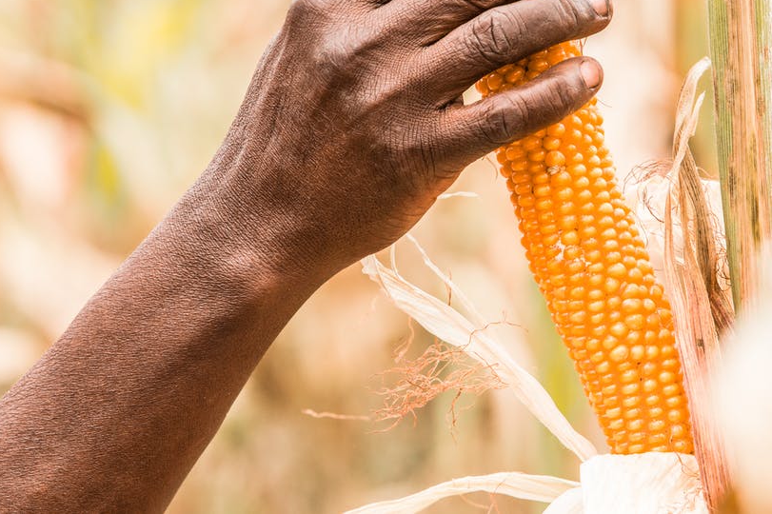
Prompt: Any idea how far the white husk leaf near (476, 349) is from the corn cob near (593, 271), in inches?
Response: 4.0

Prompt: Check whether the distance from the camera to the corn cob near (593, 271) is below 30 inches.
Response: yes

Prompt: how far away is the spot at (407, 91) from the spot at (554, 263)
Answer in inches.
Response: 3.4

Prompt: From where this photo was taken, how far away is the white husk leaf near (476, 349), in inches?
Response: 21.9

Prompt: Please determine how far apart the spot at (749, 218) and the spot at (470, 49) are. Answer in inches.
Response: 4.8

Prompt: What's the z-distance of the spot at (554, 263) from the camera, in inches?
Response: 18.7

